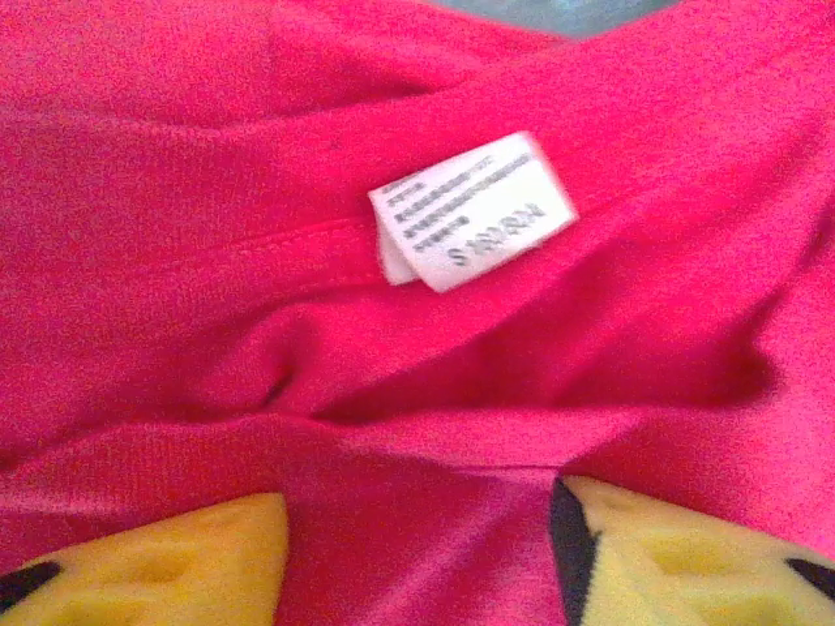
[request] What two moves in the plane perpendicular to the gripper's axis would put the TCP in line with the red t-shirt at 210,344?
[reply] 1.5 inches left and 1.0 inches up
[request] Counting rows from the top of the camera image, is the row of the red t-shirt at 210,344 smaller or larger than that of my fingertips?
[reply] Smaller
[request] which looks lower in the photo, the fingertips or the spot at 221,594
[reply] The spot at 221,594
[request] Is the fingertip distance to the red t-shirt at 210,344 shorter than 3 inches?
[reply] Yep
